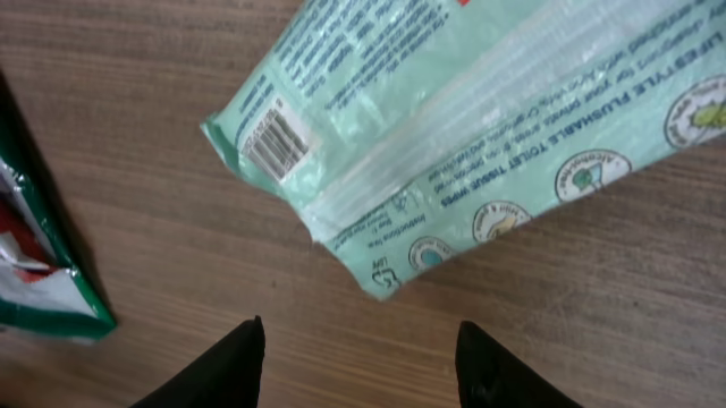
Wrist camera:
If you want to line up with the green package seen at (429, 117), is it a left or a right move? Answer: right
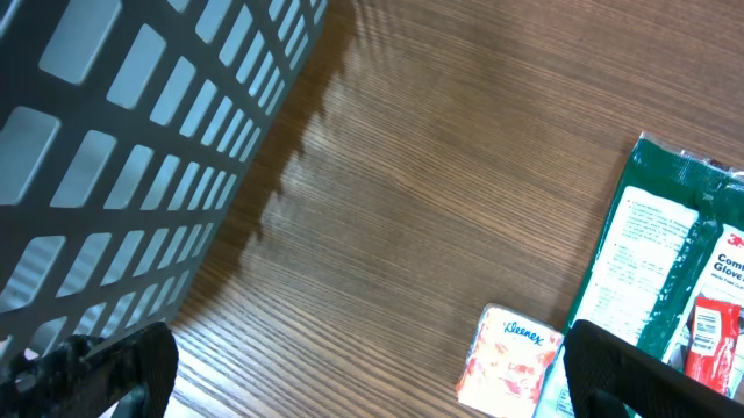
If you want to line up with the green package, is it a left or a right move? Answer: right
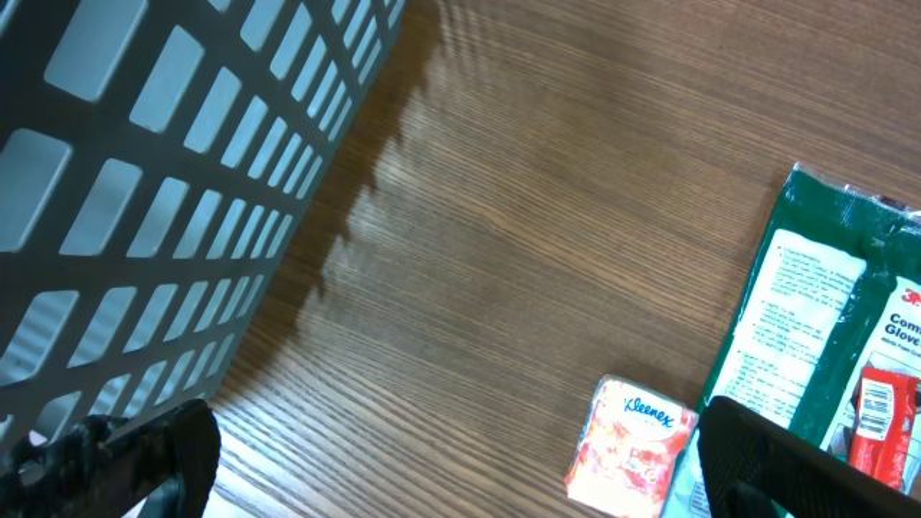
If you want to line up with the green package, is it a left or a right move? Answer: right
